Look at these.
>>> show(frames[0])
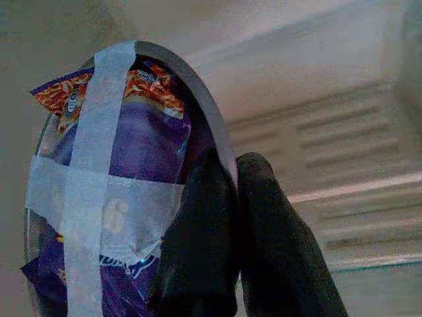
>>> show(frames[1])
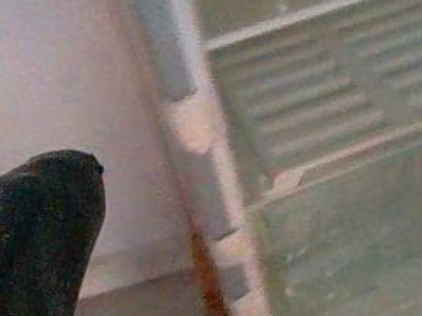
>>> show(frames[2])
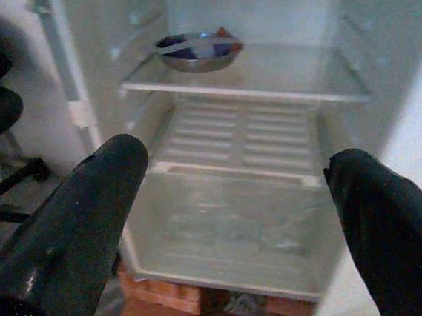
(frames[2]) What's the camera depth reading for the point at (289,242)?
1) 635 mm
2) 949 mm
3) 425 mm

1

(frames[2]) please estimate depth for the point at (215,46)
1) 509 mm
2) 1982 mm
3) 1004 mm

1

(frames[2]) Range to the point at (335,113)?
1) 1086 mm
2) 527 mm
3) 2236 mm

2

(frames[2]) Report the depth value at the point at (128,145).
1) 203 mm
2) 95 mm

2

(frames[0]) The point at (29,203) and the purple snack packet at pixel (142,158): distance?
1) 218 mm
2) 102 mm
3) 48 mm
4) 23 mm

2

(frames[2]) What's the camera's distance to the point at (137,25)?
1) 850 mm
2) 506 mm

2

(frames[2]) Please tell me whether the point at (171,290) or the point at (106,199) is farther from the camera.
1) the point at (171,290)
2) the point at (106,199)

1

